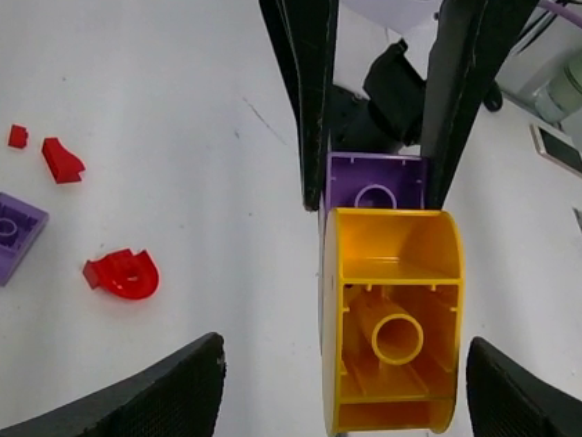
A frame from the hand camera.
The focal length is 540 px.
Q1. Give the lateral move that would center the gripper on the purple brick at <8, 226>. Use m.
A1. 0.234 to the left

Q2. Along the gripper's pointing direction, how far is the fingertip plane from the purple brick at <8, 226>, in m? Digits only.
A2. 0.172

